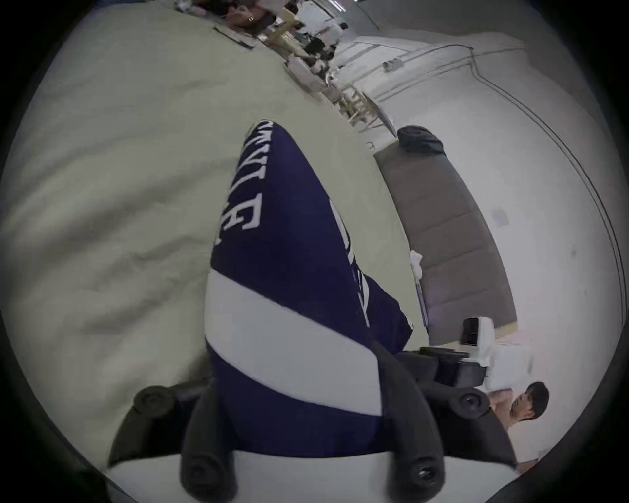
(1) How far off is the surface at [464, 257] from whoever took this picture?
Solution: I'd say 57.8cm.
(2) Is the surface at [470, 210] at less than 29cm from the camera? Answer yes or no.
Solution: No.
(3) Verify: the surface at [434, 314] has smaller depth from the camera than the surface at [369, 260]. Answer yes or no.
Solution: No.
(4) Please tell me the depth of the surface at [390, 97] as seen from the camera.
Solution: Roughly 253.0cm from the viewpoint.
